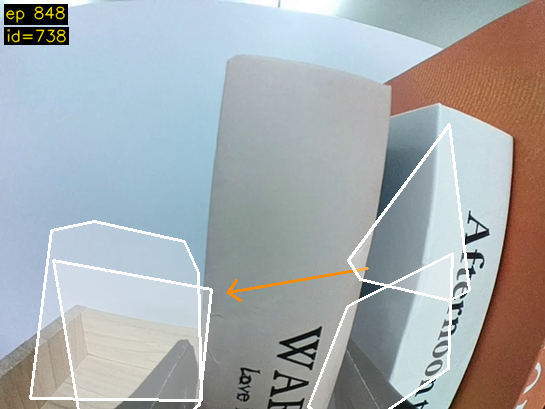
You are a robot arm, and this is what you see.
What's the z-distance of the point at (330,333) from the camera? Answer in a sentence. The camera sees the point at (330,333) at a depth of 0.067 m.
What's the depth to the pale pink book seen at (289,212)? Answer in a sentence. The image puts the pale pink book seen at (289,212) at a depth of 0.062 m.
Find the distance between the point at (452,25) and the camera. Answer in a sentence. The camera is separated from the point at (452,25) by 0.483 m.
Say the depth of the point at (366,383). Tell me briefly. The depth of the point at (366,383) is 0.064 m.
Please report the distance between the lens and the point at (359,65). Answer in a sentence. Along the camera's viewing axis, the point at (359,65) is 0.422 m out.
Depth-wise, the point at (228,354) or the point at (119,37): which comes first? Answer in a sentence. Comparing the point at (228,354) and the point at (119,37), the smaller distance from the camera belongs to the point at (228,354).
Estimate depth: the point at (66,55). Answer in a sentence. The camera is separated from the point at (66,55) by 0.384 m.
